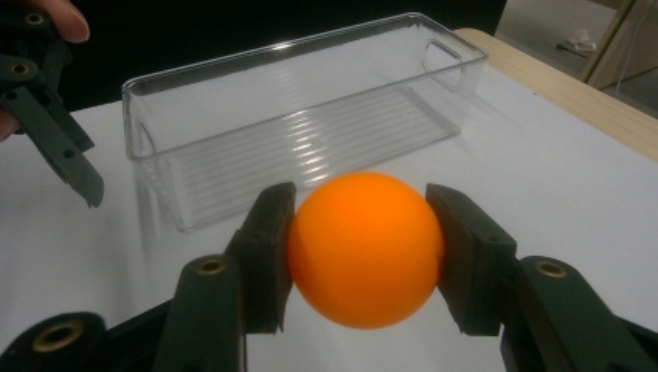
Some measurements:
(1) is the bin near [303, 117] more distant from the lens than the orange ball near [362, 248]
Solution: yes
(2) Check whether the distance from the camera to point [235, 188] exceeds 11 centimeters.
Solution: yes
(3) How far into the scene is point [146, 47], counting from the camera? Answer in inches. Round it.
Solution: Somewhere near 38 inches.
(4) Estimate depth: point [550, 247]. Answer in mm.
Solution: I'd say 225 millimeters.
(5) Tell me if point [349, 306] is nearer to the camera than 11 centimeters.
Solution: yes
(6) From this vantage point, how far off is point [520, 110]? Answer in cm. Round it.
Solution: Its depth is about 32 centimeters.
